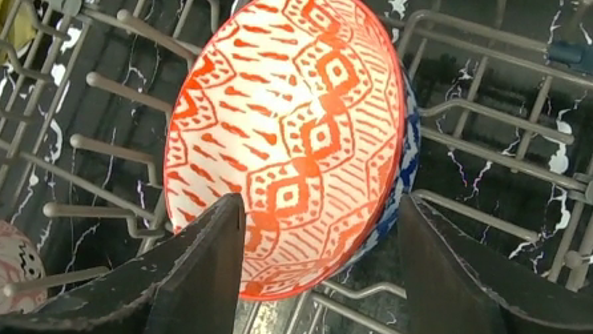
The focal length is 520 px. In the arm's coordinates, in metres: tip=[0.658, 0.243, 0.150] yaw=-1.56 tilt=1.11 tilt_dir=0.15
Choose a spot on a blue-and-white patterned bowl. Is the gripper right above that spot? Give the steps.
Blue-and-white patterned bowl: at (408, 163)
Where the gripper would land: (348, 216)
Gap right in the picture ≈ 0.022 m
Gap up in the picture ≈ 0.018 m
Picture right, in the arm's axes = (cos(yaw), sin(yaw)) = (cos(-1.56), sin(-1.56)) = (0.011, -1.000)
Picture up, in the arm's axes = (-sin(yaw), cos(yaw)) = (1.000, 0.011)
Move = gap right · picture right + gap up · picture up = 0.022 · (0.011, -1.000) + 0.018 · (1.000, 0.011) = (0.018, -0.022) m
Target = tip + move = (0.658, 0.243) + (0.018, -0.022) = (0.676, 0.221) m
Length of the move = √(0.018² + (-0.022)²) = 0.028 m
Lined up (within 0.02 m)? 0.028 ≥ 0.02, so no
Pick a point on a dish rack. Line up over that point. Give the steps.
Dish rack: at (4, 127)
Where the gripper would land: (348, 216)
Gap right in the picture ≈ -0.257 m
Gap up in the picture ≈ 0.072 m
Picture right, in the arm's axes = (cos(yaw), sin(yaw)) = (cos(-1.56), sin(-1.56)) = (0.011, -1.000)
Picture up, in the arm's axes = (-sin(yaw), cos(yaw)) = (1.000, 0.011)
Move = gap right · picture right + gap up · picture up = -0.257 · (0.011, -1.000) + 0.072 · (1.000, 0.011) = (0.069, 0.258) m
Target = tip + move = (0.658, 0.243) + (0.069, 0.258) = (0.727, 0.501) m
Length of the move = √(0.069² + 0.258²) = 0.267 m
Lined up before moving (within 0.02 m)? 0.267 ≥ 0.02, so no
